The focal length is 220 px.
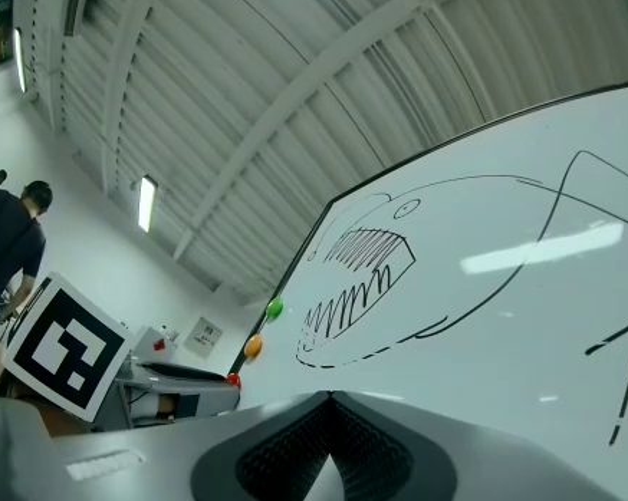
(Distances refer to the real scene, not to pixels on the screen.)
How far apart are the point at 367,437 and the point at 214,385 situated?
0.521ft

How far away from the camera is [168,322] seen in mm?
2850

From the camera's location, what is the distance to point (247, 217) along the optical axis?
239.3 cm

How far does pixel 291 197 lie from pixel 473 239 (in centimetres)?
196.5

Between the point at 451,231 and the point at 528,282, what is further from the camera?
the point at 451,231

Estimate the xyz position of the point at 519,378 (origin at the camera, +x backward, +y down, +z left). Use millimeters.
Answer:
(-61, 54, -92)

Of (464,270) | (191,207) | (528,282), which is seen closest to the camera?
(528,282)

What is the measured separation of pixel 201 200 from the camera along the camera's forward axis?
245.0 cm

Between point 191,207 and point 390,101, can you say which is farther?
point 191,207

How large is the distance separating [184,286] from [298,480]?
3859 millimetres

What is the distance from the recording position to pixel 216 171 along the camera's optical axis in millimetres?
2099

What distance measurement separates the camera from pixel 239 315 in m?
3.61

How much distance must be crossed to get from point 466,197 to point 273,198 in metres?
2.04

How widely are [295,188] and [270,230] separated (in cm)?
65.4

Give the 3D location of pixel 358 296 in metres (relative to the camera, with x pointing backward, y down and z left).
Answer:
(-0.187, 0.040, -0.040)

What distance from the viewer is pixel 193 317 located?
123.39 inches

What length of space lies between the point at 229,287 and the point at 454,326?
158.01 inches

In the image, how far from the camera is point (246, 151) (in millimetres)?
1816

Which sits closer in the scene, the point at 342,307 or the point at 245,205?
the point at 342,307

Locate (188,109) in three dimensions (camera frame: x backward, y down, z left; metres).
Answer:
(-1.720, -1.295, 1.128)

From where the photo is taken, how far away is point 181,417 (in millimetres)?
129

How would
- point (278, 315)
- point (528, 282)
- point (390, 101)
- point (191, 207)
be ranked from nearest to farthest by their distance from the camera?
1. point (528, 282)
2. point (278, 315)
3. point (390, 101)
4. point (191, 207)

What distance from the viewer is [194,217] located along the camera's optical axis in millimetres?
2628
